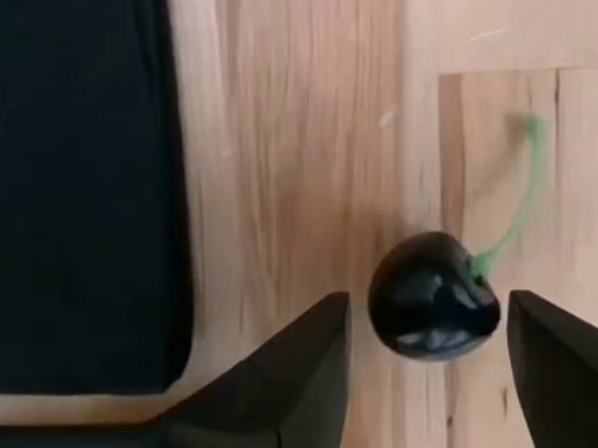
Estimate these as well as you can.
lens-to-black cloth at (5, 155) distance - 112 millimeters
the dark cherry at (434, 313) distance from lens - 97 millimeters
the spot at pixel (440, 378) z-depth - 121 millimeters
the spot at pixel (417, 130) distance to camera - 108 millimeters
distance from camera to the spot at pixel (575, 60) - 99 millimeters
